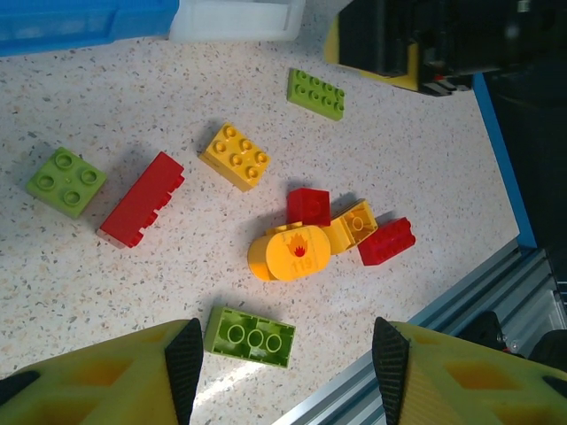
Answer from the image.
(1) Which side of the long red brick at (142, 198) is its near side to the gripper, left or right, as the camera sees it?
Solution: right
(2) Which side of the light green brick at (251, 336) would I tap, left or right as seen in the image, to move it farther from the small yellow brick at (354, 223)?
Solution: right
(3) If only the right half of the picture were kept, would the green square brick at (66, 181) be cropped out?
Solution: yes
(4) Scanning upward from the bottom edge of the image, which of the yellow six-stud brick at (234, 156) or the light green brick at (251, 336) do you hit first?
Solution: the light green brick
(5) If the photo were flipped vertically, which side would the long red brick at (142, 198) be on, left or right?
Solution: left
